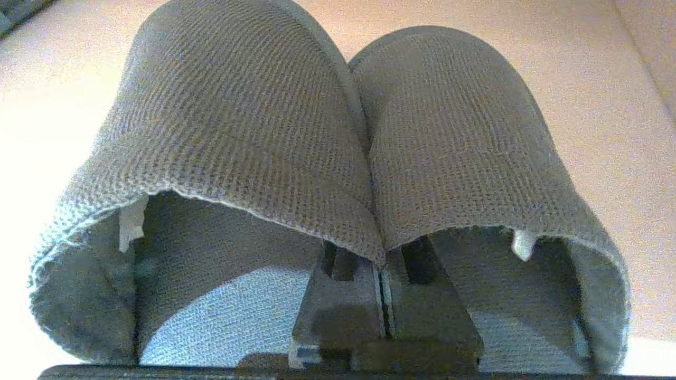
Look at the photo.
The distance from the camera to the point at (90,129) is 10.3 inches.
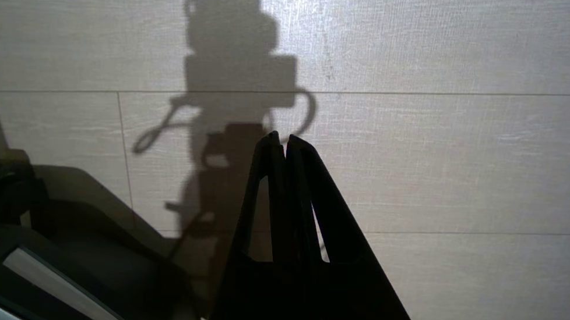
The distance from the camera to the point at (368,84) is 17.9 inches.
